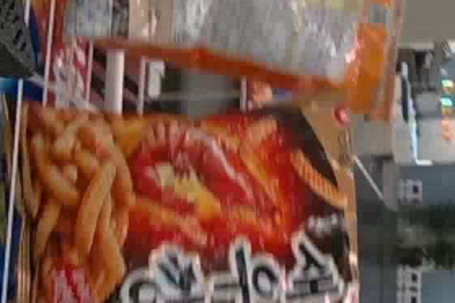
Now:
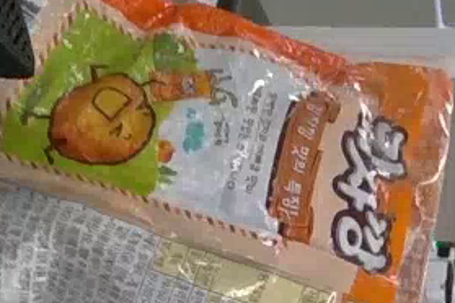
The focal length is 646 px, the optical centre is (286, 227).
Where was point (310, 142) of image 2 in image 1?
out of view
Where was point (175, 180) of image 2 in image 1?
out of view
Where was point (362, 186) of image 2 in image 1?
out of view
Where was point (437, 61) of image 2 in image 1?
out of view
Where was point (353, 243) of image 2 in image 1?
out of view
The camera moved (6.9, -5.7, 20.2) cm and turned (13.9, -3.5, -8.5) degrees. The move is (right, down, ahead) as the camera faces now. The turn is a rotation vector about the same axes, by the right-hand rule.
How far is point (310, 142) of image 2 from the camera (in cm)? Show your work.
Same point in image 1: out of view, so can't triangulate
Depth ≈ 22.3 cm
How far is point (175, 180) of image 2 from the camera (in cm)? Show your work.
Same point in image 1: out of view, so can't triangulate
Depth ≈ 20.9 cm
